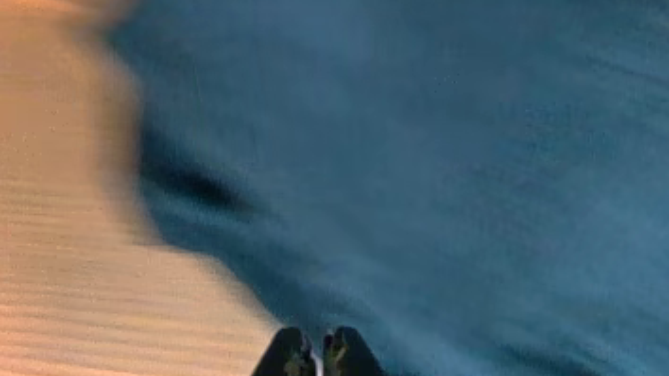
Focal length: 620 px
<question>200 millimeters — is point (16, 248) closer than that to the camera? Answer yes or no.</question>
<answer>no</answer>
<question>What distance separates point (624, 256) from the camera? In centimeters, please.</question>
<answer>22.7</answer>
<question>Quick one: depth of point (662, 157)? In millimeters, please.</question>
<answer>214</answer>
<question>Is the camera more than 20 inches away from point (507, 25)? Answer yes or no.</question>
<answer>no</answer>
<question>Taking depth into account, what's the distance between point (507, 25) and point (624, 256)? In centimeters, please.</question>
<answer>9.5</answer>
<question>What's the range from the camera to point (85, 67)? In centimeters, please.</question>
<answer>22.9</answer>
